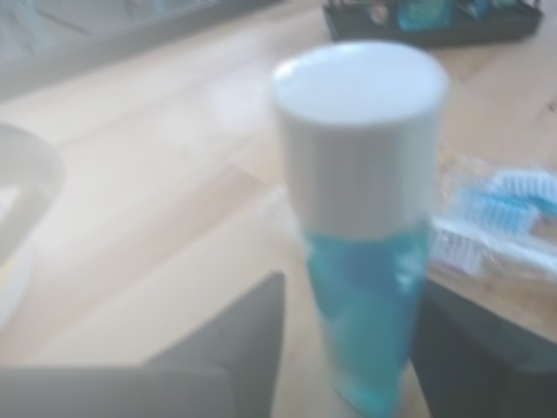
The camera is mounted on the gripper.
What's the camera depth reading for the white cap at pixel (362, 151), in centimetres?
Approx. 4.2 centimeters
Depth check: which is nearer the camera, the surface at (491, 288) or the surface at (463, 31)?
The surface at (491, 288)
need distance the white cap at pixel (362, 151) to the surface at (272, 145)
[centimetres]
Approx. 16.6 centimeters
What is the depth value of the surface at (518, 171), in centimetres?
Approx. 14.8 centimeters
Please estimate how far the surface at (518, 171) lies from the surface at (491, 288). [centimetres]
Approx. 5.7 centimeters
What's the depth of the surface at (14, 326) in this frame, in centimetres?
Approx. 13.9 centimeters
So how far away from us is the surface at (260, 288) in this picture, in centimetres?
Approx. 9.0 centimeters
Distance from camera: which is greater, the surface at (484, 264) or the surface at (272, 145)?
The surface at (272, 145)
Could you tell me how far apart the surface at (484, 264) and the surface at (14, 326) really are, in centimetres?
Approx. 16.9 centimeters
